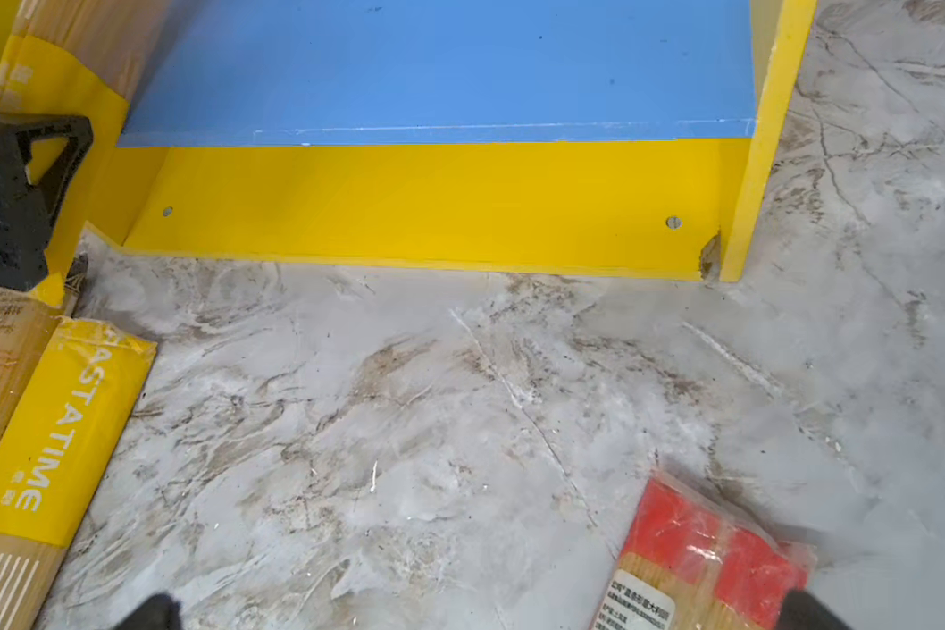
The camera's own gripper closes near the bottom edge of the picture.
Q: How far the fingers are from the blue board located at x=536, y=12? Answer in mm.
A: About 319 millimeters.
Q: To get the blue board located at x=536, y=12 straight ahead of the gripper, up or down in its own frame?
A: Up.
